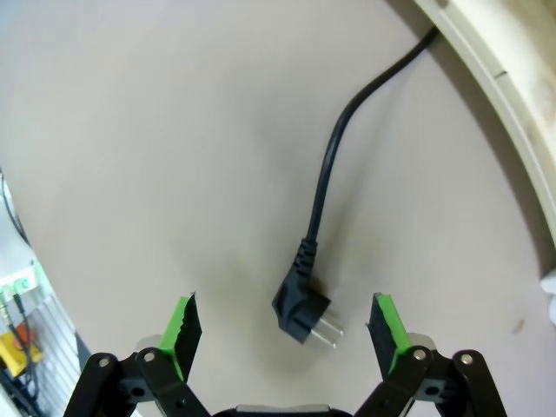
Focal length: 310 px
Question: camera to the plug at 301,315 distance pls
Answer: 19.8 cm

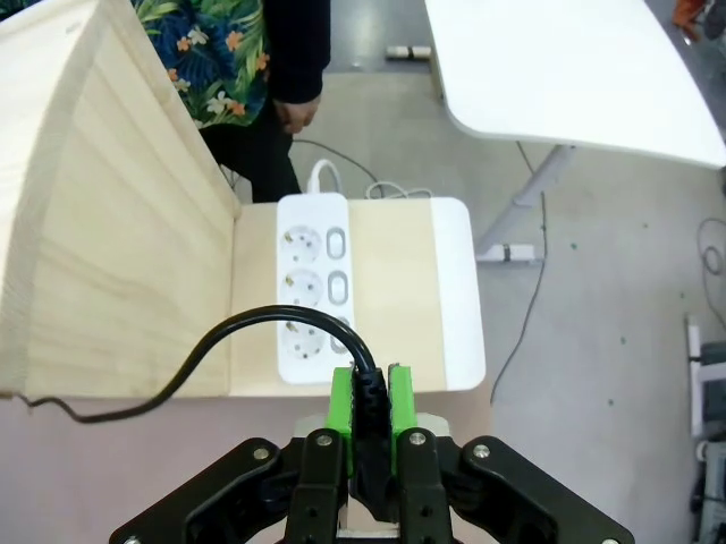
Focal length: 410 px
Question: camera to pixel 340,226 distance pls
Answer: 37.9 cm

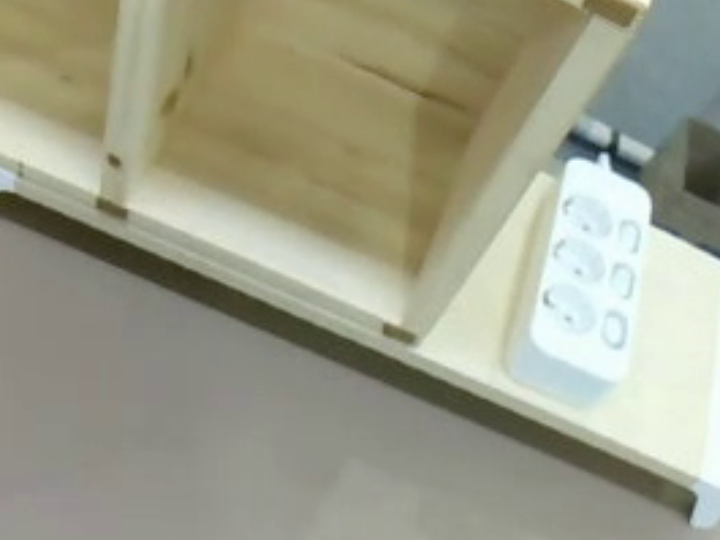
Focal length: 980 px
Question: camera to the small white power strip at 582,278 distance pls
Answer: 62.1 cm

